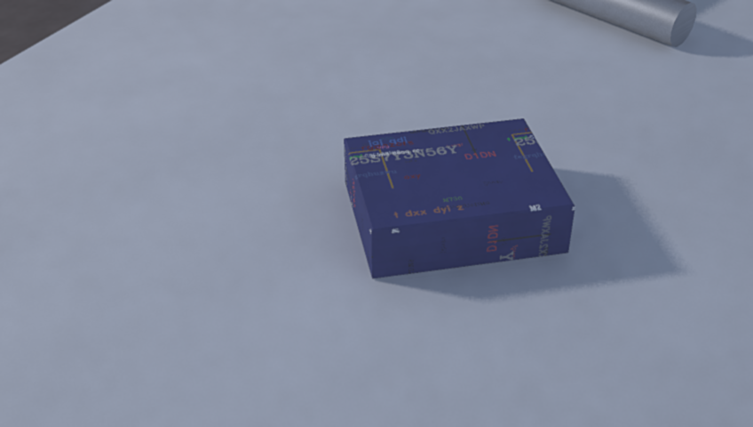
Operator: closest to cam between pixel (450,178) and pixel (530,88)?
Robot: Pixel (450,178).
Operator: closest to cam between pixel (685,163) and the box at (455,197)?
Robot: The box at (455,197).
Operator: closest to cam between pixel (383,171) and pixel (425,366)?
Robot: Pixel (425,366).
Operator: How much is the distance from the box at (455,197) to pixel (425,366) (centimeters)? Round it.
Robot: 8 cm.
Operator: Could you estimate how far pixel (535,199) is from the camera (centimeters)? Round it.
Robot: 41 cm.
